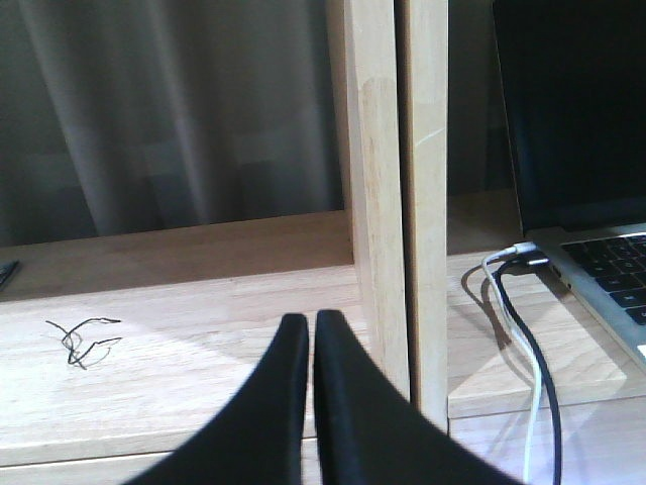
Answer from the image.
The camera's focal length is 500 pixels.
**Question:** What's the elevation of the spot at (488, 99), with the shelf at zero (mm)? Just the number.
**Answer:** 99

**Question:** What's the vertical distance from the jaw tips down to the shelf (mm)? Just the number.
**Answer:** 163

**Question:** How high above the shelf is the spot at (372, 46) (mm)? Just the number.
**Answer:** 214

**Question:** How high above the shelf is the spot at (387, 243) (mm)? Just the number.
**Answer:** 115

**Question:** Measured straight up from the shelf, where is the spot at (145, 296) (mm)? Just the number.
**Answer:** 0

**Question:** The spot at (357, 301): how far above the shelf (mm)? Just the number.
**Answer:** 0

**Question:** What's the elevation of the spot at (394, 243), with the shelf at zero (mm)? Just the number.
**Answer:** 114

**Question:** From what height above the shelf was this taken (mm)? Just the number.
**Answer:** 241

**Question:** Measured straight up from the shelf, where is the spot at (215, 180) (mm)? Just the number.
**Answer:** 28

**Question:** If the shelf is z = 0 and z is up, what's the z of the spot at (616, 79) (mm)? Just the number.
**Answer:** 134

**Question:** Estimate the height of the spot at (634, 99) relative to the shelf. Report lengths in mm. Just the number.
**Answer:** 115

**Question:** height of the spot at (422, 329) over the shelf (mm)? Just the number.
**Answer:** 54

